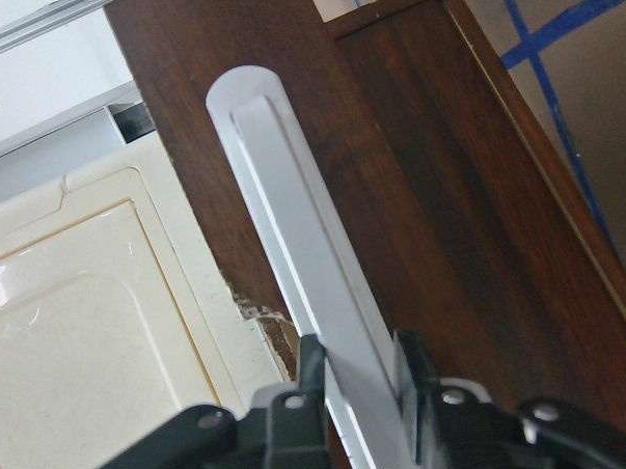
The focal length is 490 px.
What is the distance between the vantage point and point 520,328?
277mm

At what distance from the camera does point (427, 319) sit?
18.7cm

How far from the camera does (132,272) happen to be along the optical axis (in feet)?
0.970

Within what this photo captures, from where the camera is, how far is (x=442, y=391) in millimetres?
110

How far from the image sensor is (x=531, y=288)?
280 mm

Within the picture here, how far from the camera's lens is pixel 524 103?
0.968 feet

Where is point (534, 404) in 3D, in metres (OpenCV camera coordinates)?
(0.048, 0.037, 0.105)

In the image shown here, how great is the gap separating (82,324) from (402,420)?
22.4cm

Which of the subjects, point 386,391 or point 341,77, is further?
point 341,77

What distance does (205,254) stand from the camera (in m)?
0.294

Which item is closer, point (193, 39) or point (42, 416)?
point (193, 39)

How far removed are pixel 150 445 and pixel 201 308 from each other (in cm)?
19.8

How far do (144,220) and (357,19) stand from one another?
0.601 ft

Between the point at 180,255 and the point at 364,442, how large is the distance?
0.186 metres

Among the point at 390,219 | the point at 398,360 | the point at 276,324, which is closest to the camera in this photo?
the point at 398,360

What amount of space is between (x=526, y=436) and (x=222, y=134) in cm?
11.9

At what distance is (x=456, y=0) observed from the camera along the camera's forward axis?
1.003 feet

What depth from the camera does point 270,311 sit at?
18.2 centimetres

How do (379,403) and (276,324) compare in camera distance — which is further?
(276,324)

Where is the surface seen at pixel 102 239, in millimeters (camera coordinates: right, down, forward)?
(-128, 3, 298)

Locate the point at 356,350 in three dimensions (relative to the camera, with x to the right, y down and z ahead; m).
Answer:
(0.013, 0.034, 0.144)

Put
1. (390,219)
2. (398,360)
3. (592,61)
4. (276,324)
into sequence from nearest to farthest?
(398,360) < (390,219) < (592,61) < (276,324)

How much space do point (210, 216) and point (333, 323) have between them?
0.068 m
